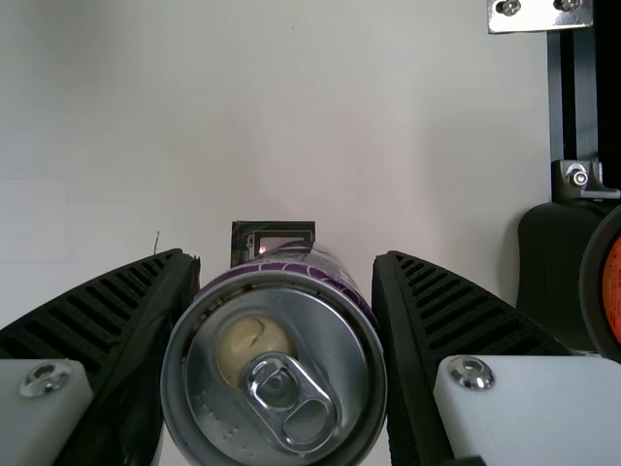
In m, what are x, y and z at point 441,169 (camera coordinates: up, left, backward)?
(0.040, -0.091, -0.262)

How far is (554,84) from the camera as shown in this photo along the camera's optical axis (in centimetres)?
26.3

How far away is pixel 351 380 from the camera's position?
0.094 meters

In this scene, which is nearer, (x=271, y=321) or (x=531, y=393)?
(x=531, y=393)

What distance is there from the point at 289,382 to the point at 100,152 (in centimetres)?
25.5

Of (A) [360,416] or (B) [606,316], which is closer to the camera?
(A) [360,416]

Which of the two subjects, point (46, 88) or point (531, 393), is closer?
point (531, 393)

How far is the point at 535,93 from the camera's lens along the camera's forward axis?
0.851 ft

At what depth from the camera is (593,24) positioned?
10.34 inches

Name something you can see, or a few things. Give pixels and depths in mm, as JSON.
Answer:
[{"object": "purple can", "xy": [274, 373], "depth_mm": 92}]

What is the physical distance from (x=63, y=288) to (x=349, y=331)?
265 millimetres

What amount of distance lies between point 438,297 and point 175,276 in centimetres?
7.3

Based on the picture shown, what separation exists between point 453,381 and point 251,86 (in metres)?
0.250

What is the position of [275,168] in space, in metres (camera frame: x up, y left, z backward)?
(0.042, 0.025, -0.269)

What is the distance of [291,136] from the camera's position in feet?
0.881

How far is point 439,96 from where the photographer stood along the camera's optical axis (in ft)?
0.863

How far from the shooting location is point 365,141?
0.265 m

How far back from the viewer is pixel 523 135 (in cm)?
25.9
